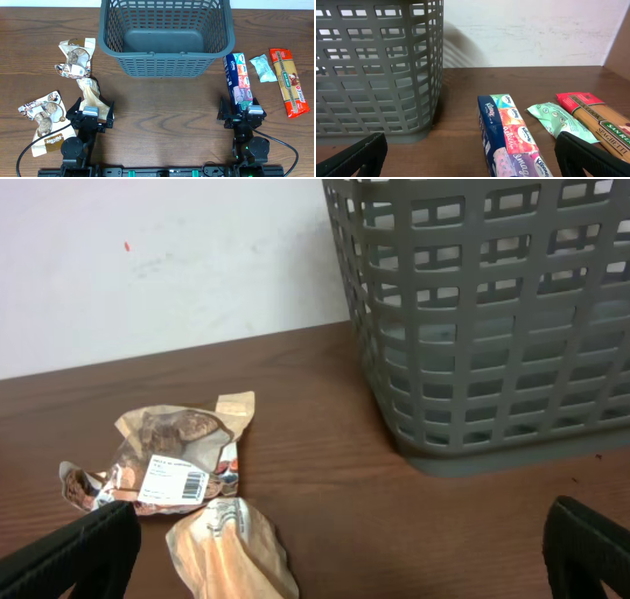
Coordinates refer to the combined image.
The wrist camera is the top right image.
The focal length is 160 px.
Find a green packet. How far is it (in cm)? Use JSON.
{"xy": [553, 118], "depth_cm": 32.0}
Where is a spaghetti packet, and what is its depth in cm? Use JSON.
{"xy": [593, 115], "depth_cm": 32.9}
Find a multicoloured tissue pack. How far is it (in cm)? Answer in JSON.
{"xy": [509, 137], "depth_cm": 24.1}
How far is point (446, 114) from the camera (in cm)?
38.2
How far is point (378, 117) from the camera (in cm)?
25.2
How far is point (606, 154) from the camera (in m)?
0.065
